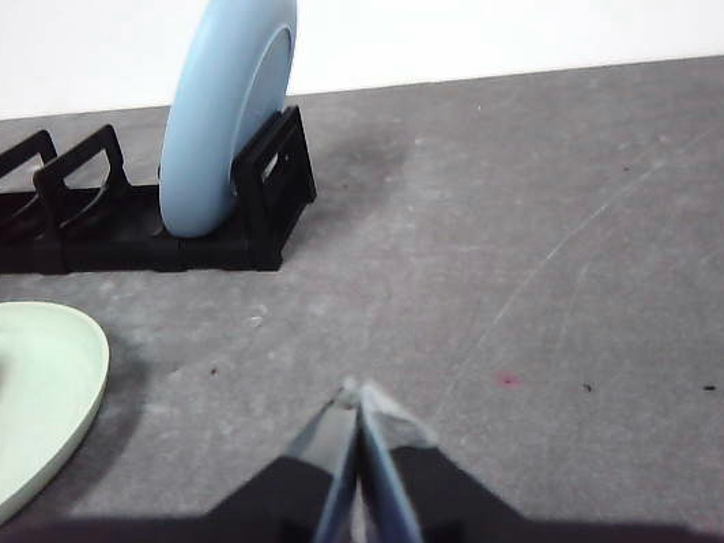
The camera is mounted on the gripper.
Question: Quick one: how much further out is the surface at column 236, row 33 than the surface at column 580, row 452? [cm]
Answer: 7.2

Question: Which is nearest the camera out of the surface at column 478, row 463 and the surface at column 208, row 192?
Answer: surface at column 478, row 463

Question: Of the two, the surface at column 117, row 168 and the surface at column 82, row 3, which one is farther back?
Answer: surface at column 82, row 3

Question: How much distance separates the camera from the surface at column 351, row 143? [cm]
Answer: 60.0

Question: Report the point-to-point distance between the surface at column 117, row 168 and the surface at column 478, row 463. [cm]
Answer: 39.1

